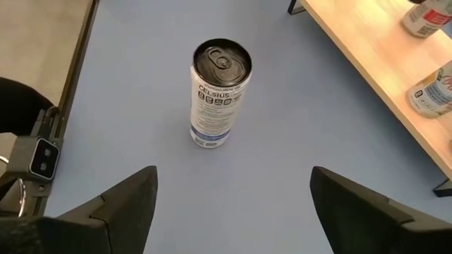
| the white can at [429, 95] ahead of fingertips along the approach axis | 23cm. |
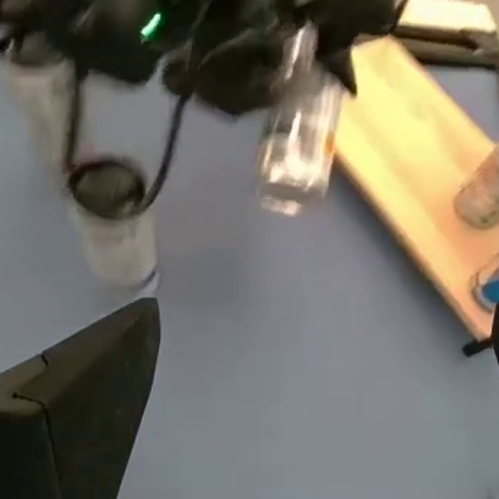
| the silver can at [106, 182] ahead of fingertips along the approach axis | 22cm. |
